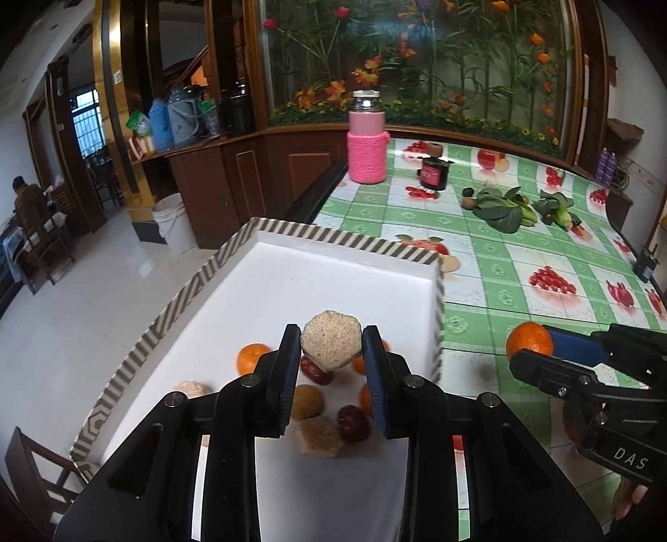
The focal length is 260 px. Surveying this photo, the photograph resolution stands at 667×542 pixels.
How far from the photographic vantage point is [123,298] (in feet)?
4.402

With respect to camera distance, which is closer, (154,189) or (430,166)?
(430,166)

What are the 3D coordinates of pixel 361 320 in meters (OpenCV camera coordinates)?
(0.028, 0.044, 0.232)

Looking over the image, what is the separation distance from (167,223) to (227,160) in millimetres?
706

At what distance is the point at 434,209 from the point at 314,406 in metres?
0.369

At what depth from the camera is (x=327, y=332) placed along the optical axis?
11.3cm

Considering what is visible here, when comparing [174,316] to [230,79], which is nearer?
[174,316]

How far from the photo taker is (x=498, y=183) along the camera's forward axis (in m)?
0.502

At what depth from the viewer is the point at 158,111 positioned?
1.046m

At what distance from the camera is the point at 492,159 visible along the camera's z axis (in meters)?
0.504

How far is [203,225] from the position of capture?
5.044 ft

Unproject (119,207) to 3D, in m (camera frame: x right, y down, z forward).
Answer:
(-3.072, -0.950, 2.716)

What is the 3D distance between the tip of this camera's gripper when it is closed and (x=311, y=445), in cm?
7.4

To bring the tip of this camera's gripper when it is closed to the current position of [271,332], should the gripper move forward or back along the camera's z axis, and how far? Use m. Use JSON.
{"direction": "forward", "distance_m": 0.091}

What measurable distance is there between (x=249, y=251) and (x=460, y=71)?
1.386 metres

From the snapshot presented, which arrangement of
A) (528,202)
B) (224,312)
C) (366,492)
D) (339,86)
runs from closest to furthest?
(366,492) < (224,312) < (528,202) < (339,86)

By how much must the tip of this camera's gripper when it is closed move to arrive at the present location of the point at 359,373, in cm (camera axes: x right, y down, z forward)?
(2.3, 4.4, 5.9)

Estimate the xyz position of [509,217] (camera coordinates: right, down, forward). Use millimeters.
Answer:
(303, -94, 353)

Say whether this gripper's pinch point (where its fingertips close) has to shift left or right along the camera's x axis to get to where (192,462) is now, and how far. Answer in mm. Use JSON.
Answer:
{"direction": "left", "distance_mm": 41}

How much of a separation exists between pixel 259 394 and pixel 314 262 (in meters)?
0.226

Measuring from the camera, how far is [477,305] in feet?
0.807

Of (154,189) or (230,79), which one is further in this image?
(154,189)

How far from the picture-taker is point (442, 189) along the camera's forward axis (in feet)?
1.528

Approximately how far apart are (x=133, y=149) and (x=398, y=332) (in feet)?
6.456

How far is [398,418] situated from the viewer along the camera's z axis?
6.8 centimetres

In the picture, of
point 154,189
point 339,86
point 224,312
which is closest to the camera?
point 224,312

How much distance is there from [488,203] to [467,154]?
0.227 metres
